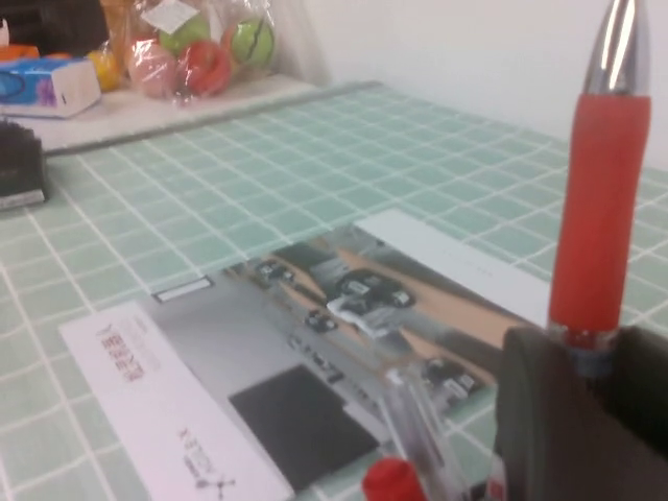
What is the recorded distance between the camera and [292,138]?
76.1 centimetres

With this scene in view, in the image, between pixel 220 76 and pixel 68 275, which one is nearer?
pixel 68 275

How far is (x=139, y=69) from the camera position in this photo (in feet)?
3.170

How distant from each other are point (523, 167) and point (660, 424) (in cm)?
56.3

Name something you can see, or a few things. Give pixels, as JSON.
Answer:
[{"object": "pen", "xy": [598, 209]}]

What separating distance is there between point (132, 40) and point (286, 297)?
0.714m

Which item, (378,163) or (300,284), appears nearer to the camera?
(300,284)

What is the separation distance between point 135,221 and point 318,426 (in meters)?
0.316

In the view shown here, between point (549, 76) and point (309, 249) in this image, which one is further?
point (549, 76)

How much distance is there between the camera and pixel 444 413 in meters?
0.318

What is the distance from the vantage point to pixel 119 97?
3.256 ft

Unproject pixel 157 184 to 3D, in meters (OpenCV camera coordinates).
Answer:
(-0.172, -0.075, 0.644)

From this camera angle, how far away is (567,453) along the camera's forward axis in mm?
67

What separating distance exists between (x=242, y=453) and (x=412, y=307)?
155 millimetres

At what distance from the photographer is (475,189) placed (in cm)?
58.5

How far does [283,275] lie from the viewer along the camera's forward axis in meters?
0.460

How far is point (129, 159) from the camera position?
0.724 m

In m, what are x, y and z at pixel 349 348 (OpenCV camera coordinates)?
(0.014, 0.054, 0.374)
